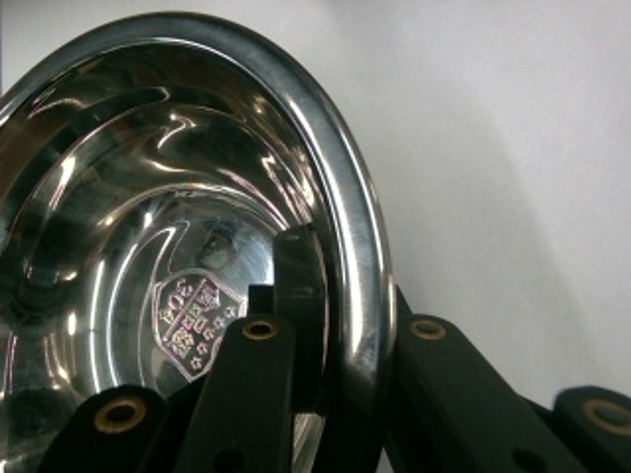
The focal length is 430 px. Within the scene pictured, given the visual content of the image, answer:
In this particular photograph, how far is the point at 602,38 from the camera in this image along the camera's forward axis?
0.12 metres

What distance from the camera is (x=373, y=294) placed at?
0.236 feet

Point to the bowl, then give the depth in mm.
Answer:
[113, 267], 153 mm

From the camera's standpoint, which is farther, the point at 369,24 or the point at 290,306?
the point at 369,24

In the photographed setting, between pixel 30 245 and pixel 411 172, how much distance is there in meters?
0.14

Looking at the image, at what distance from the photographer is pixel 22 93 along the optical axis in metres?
0.12

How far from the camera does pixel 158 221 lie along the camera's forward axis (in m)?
0.15

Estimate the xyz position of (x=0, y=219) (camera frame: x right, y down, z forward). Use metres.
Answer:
(-0.109, -0.006, 0.140)

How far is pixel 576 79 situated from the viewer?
0.390 ft

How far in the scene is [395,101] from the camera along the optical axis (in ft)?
0.44

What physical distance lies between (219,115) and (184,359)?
74 millimetres

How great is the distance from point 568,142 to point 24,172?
0.551ft

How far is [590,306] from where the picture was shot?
0.349ft

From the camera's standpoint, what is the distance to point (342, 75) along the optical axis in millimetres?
142

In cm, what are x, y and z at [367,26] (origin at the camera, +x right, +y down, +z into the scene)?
(1.7, -7.0, 14.3)

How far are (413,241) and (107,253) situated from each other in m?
0.11

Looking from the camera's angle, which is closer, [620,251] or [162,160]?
[620,251]

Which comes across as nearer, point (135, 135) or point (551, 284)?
point (551, 284)
